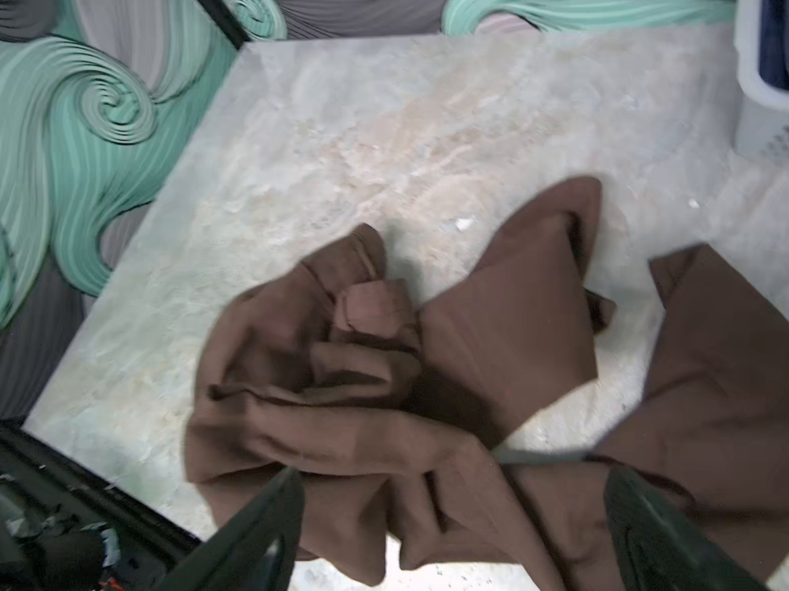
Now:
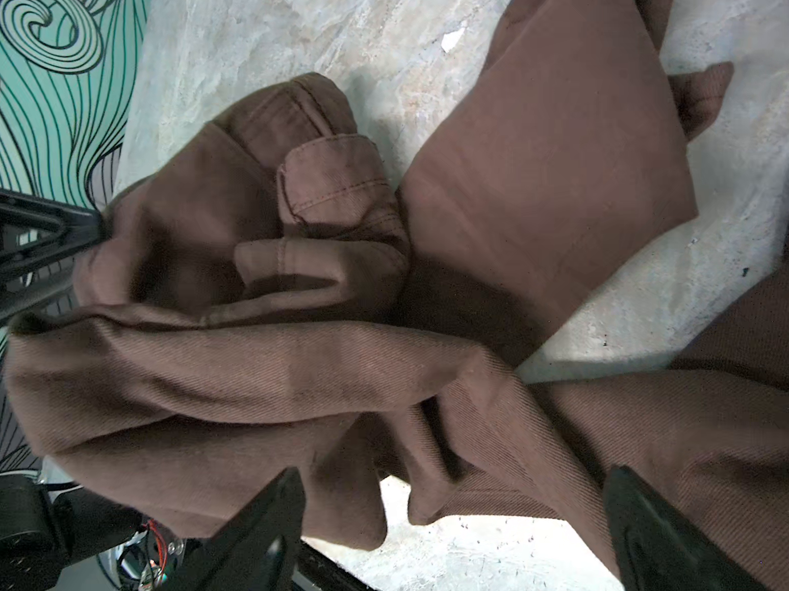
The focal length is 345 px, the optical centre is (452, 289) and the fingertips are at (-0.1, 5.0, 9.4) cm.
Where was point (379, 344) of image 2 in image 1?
[412, 427]
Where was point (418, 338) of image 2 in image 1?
[436, 426]
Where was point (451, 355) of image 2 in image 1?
[453, 440]
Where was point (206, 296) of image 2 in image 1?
[273, 376]
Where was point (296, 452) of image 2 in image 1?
[349, 497]
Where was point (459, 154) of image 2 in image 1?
[468, 308]
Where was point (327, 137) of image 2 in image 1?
[378, 277]
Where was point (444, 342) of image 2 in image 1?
[451, 430]
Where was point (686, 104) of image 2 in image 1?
[596, 314]
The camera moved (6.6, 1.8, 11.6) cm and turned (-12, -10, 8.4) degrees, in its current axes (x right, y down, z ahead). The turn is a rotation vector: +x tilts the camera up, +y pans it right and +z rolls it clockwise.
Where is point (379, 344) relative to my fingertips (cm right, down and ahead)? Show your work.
Same point in image 1: (412, 427)
Lens distortion: small
Without the rotation = (412, 427) rotated by (12, 10, -8.4) degrees = (487, 348)
Shift in x = 487 − 379 = 108 px
Pixels from centre = 487 − 452 = 35 px
Depth = (focal length × move right − pixels from centre × move ahead) ÷ shift = (345 × 6.6 − 35 × 11.6) ÷ 108 = (2277 − 406) ÷ 108 = 1871 ÷ 108 = 17.3 cm
Right of the camera ≈ -3.7 cm
Down from the camera ≈ 2.6 cm
From the fingertips = (right, down, depth) − fingertips = (-3.7, 2.6, 17.3) − (-0.1, 5.0, 9.4) = (-3.6, -2.4, 7.9) cm
Is that point where the fingertips would close? no
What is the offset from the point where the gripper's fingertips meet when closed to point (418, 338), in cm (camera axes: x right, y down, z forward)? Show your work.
Same point in image 1: (436, 426)
Lens distortion: small
Without the rotation = (436, 426) rotated by (12, 10, -8.4) degrees = (510, 345)
Shift in x = 510 − 418 = 92 px
Pixels from centre = 510 − 452 = 58 px
Depth = (focal length × move right − pixels from centre × move ahead) ÷ shift = (345 × 6.6 − 58 × 11.6) ÷ 92 = (2277 − 672.8) ÷ 92 = 1604.2 ÷ 92 = 17.4 cm
Right of the camera ≈ -1.7 cm
Down from the camera ≈ 2.3 cm
From the fingertips = (right, down, depth) − fingertips = (-1.7, 2.3, 17.4) − (-0.1, 5.0, 9.4) = (-1.6, -2.7, 8.0) cm
Is that point where the fingertips would close? no
